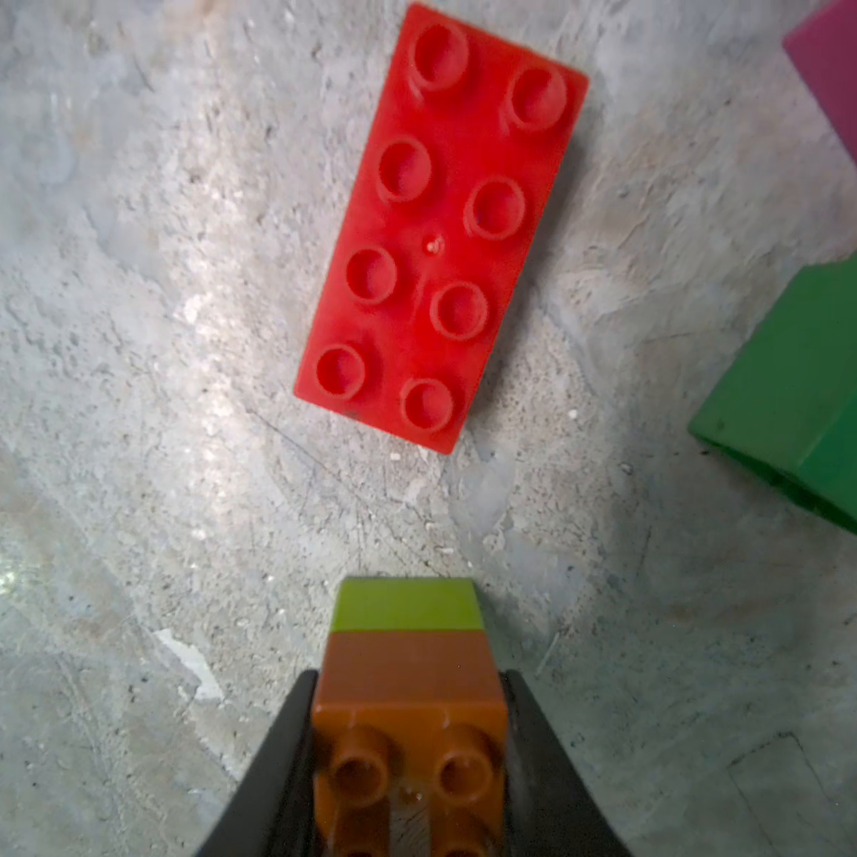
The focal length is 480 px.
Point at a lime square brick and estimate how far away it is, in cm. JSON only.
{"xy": [380, 602], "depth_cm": 10.4}
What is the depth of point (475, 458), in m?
0.110
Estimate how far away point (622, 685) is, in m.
0.121
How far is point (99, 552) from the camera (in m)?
0.117
